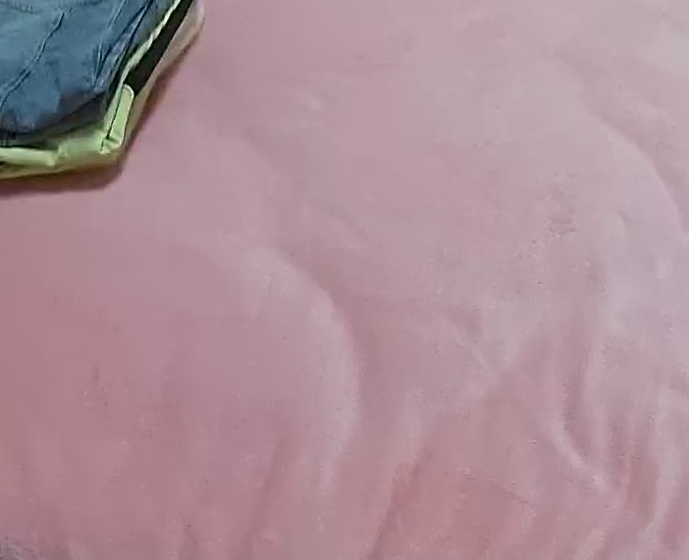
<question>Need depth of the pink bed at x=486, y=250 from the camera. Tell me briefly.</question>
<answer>Somewhere near 47.6 centimeters.</answer>
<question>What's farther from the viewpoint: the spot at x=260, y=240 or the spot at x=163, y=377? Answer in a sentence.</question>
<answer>The spot at x=260, y=240 sits farther back.</answer>
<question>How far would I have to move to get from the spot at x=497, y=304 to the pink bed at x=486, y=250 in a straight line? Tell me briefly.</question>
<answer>Best guess: 5.2 centimeters.</answer>
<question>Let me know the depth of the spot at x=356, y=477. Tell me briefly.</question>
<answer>Close to 37.4 centimeters.</answer>
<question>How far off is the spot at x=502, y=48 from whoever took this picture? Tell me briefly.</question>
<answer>Roughly 64.7 centimeters.</answer>
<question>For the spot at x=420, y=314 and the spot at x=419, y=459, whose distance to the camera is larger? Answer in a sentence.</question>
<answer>The spot at x=420, y=314, it's more distant.</answer>
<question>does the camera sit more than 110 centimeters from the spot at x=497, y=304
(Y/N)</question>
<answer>N.</answer>
